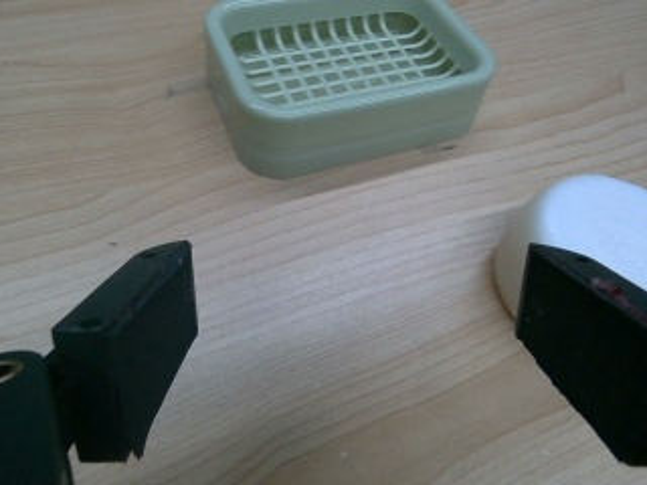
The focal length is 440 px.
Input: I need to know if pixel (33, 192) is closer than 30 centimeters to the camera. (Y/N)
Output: Y
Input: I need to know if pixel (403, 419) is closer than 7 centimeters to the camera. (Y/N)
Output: N
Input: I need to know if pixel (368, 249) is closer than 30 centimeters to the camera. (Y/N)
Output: Y
